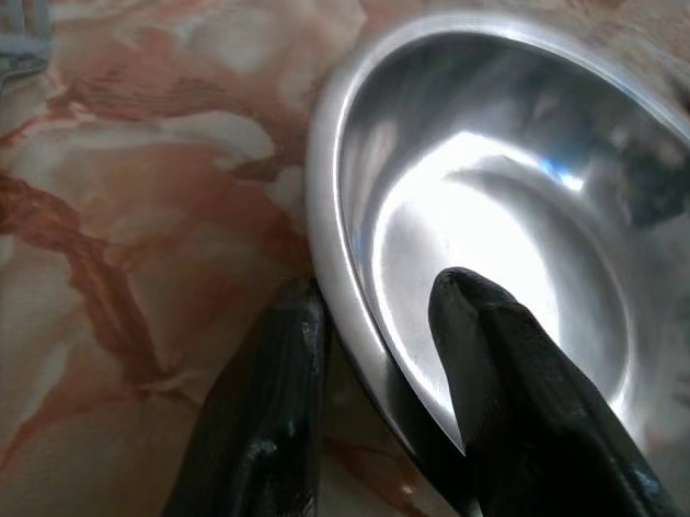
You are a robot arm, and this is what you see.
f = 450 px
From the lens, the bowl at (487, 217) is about 0.169 meters away.
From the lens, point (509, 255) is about 0.167 meters away.
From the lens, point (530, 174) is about 0.176 meters away.
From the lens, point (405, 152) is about 0.156 meters away.
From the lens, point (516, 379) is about 0.063 meters away.
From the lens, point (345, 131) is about 0.112 meters away.
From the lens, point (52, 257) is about 0.114 meters away.
